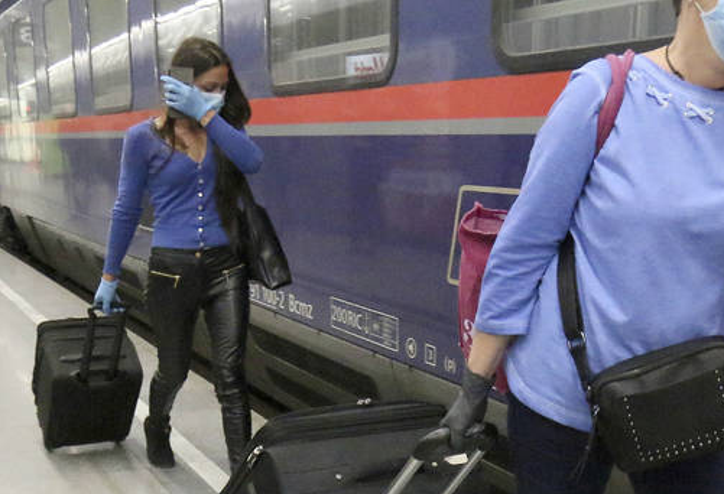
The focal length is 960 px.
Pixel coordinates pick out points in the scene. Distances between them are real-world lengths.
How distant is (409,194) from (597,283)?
1865 mm

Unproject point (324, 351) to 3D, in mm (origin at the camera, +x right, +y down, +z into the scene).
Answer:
(-165, 470, 4240)

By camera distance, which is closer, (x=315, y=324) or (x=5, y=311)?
(x=315, y=324)

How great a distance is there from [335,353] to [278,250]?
702 millimetres

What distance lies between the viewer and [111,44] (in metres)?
7.20

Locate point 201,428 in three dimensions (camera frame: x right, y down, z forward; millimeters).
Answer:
(-775, 884, 4607)

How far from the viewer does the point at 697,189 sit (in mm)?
1617

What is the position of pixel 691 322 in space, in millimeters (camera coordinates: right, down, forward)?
(578, 135, 1670)

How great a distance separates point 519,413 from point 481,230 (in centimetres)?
39

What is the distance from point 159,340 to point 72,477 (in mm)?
734

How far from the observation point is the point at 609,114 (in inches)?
66.9

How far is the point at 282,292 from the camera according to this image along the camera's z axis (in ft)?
15.6

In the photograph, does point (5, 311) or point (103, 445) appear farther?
point (5, 311)

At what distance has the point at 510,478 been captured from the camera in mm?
3055

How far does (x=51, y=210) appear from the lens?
9.75m

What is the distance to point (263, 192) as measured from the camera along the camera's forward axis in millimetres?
4832

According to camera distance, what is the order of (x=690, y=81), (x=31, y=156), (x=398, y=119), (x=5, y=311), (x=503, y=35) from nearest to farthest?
(x=690, y=81) → (x=503, y=35) → (x=398, y=119) → (x=5, y=311) → (x=31, y=156)

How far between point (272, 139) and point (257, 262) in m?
1.19

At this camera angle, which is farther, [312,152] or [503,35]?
[312,152]

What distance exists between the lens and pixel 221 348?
3.71m

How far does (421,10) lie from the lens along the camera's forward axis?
340 cm

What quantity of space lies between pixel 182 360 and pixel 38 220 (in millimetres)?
7224

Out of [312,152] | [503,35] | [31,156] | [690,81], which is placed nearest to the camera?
[690,81]
